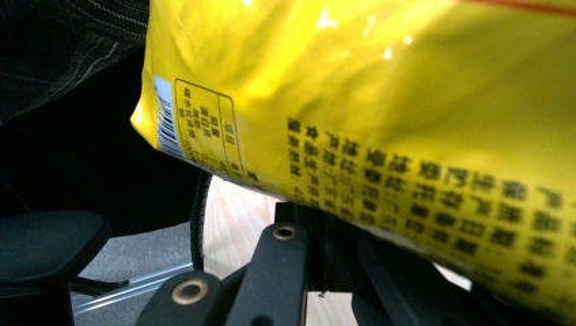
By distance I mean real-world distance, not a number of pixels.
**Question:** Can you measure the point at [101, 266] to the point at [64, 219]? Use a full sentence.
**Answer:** The point at [101, 266] and the point at [64, 219] sit about 117.7 cm from each other.

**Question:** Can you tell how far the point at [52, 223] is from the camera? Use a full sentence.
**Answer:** Looking through the camera, the point at [52, 223] is about 27.5 cm away.

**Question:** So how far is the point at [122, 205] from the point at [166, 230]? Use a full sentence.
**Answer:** The vector from the point at [122, 205] to the point at [166, 230] has a length of 38.0 cm.

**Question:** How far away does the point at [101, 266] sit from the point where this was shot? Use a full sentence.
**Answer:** The distance from the camera to the point at [101, 266] comes out to 123.3 cm.

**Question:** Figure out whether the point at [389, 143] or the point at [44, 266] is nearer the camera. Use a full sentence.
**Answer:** In this photo, of the point at [44, 266] and the point at [389, 143], the one closer to the camera is the point at [389, 143].

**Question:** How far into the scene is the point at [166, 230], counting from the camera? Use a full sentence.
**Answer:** The depth at the point at [166, 230] is 137.4 cm.

